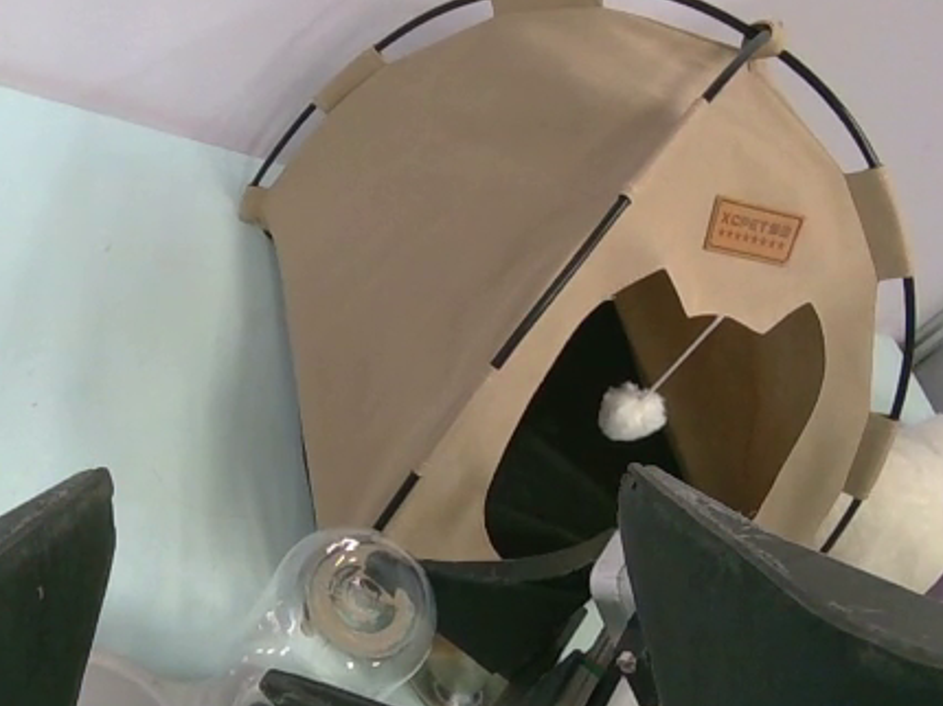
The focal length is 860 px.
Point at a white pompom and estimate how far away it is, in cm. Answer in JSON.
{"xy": [630, 411], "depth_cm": 56.4}
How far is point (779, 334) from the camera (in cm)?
59.5
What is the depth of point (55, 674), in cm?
12.1
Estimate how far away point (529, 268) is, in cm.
45.7
